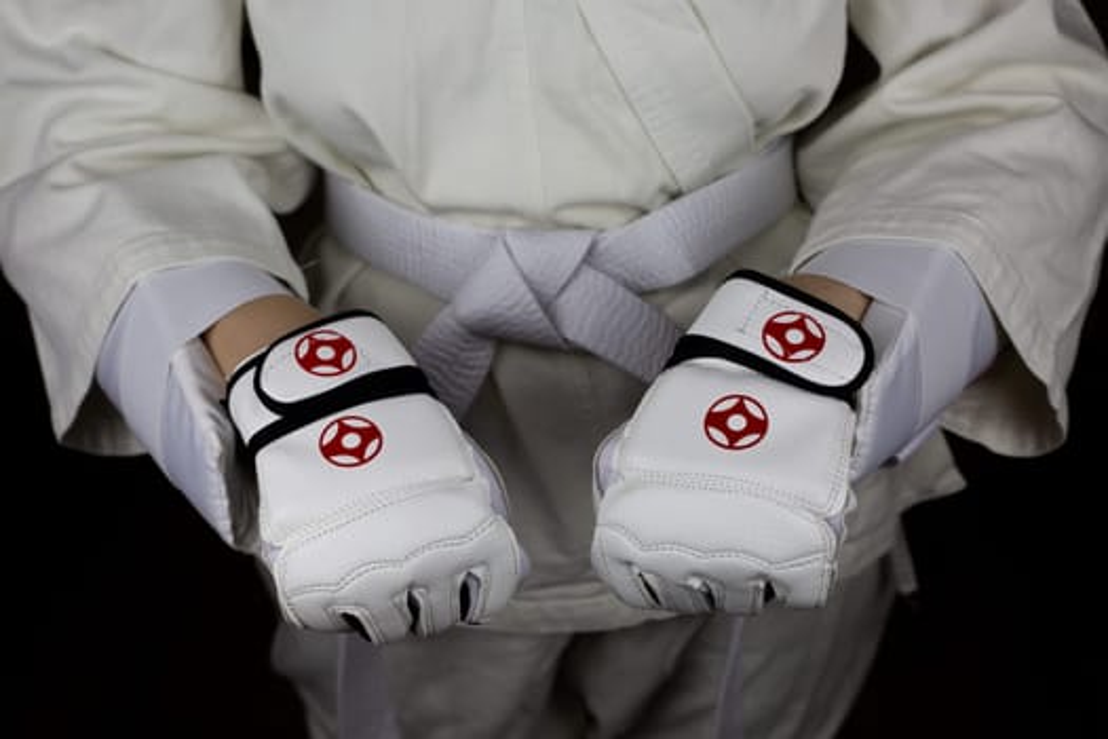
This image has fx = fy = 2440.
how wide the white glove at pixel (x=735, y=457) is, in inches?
The white glove at pixel (x=735, y=457) measures 5 inches across.
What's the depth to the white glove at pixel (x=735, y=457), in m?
From the lens, the white glove at pixel (x=735, y=457) is about 1.28 meters away.
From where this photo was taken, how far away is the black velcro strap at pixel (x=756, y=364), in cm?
The black velcro strap at pixel (x=756, y=364) has a depth from the camera of 130 centimeters.
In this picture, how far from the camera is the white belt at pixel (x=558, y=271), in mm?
From the viewpoint of this photo, the white belt at pixel (x=558, y=271) is 1450 millimeters away.
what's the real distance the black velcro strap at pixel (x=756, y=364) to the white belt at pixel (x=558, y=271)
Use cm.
The distance of the black velcro strap at pixel (x=756, y=364) from the white belt at pixel (x=558, y=271) is about 19 centimeters.
